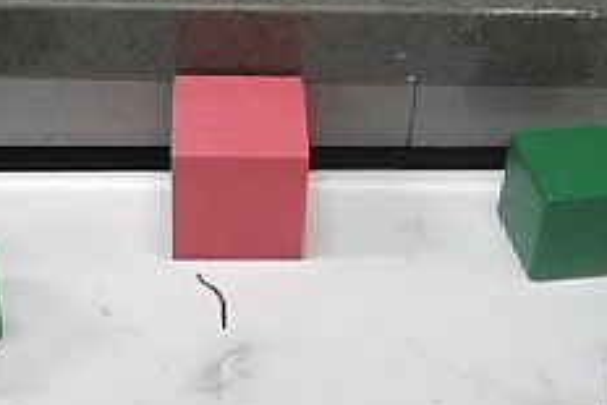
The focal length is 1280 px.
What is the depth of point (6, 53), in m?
0.589
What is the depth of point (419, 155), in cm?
64.3
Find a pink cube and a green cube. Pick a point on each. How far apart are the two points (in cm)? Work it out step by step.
Pink cube: pixel (242, 126), depth ≈ 55.9 cm
Green cube: pixel (574, 186), depth ≈ 55.3 cm
Difference in the image plane ≈ 14.6 cm
Depth difference = 55.9 - 55.3 = 0.6 cm
Straight-line distance = √(difference in the image plane² + depth difference²) = √(14.6² + 0.6²) = 14.6 cm
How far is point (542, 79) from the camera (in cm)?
61.0
